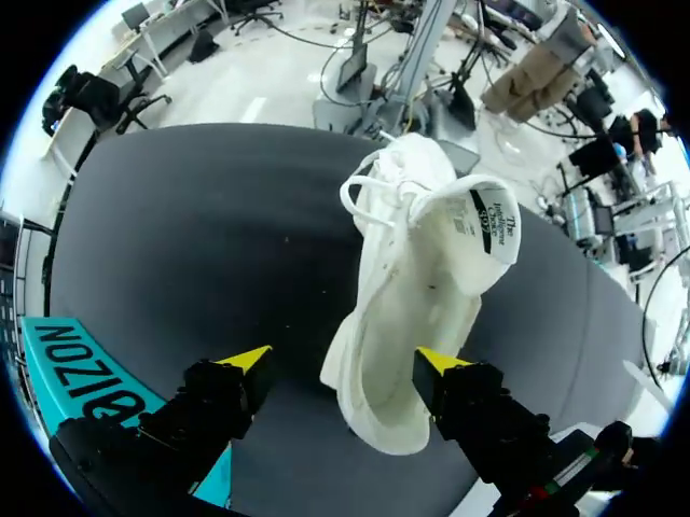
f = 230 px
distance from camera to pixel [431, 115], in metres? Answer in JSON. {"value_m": 0.867}
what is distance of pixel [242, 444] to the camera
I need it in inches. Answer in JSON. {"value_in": 7.4}
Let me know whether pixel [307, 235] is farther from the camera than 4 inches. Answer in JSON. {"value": true}
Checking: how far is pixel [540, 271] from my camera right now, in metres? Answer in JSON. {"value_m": 0.249}
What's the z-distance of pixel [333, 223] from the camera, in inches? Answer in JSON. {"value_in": 9.3}
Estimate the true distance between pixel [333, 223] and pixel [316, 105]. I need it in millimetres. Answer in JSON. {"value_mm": 848}
